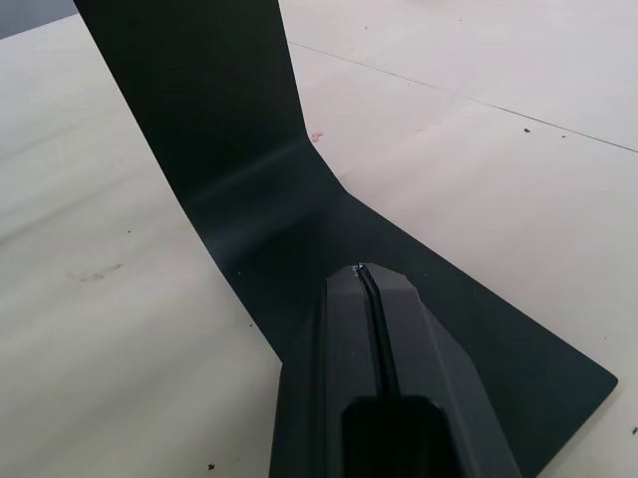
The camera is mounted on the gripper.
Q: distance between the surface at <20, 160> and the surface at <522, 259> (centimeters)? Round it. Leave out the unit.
25
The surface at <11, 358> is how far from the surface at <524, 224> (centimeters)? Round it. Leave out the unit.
17
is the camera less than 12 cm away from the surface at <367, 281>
yes
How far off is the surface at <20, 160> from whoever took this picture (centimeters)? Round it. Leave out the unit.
21
